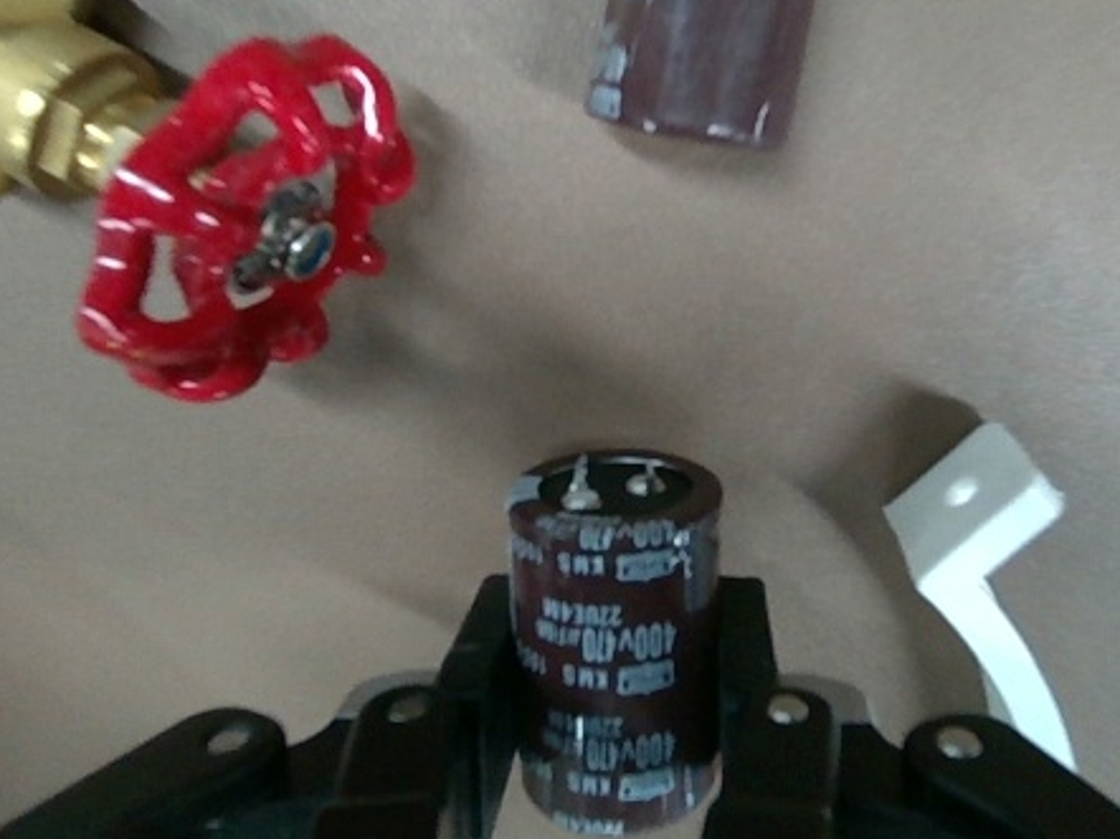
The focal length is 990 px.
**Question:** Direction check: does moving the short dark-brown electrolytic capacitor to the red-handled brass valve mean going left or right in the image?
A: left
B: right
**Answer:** A: left

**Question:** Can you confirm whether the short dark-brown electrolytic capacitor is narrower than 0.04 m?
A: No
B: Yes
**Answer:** B: Yes

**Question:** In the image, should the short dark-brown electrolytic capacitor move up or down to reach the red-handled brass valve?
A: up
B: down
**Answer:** A: up

